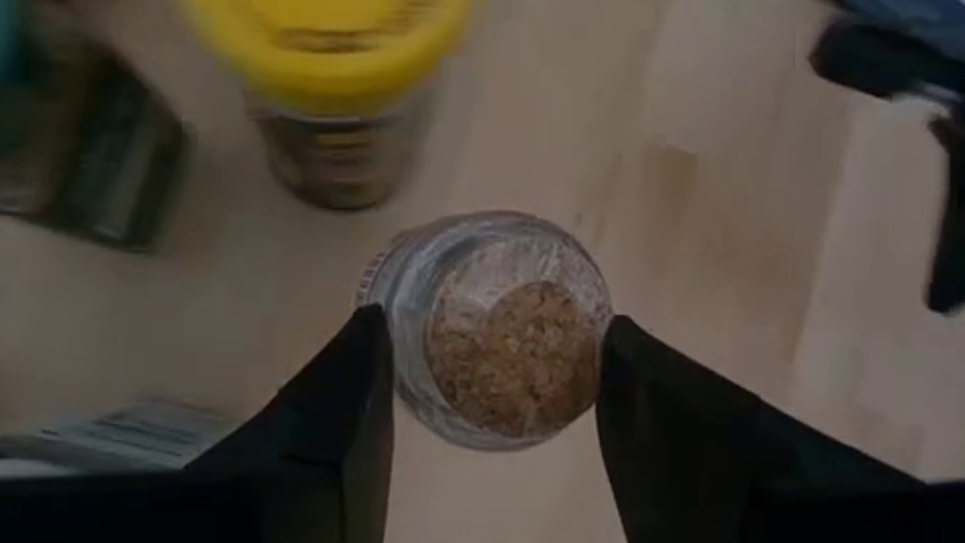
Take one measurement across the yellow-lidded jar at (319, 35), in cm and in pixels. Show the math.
Real size ≈ 4.1 cm
Opposite edges: (202, 35), (459, 35)
Size in the image = 459 - 202 = 257 px
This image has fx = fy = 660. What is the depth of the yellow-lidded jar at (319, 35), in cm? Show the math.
Distance from the camera = focal length × real size / size in the image = 660 × 4.1 / 257 = 10.5 cm
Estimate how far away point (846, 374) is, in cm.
37.1
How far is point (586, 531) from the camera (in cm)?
34.2
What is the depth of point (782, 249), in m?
0.377
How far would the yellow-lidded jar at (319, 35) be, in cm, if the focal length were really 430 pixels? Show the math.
Distance from the camera = focal length × real size / size in the image = 430 × 4.1 / 257 = 6.9 cm
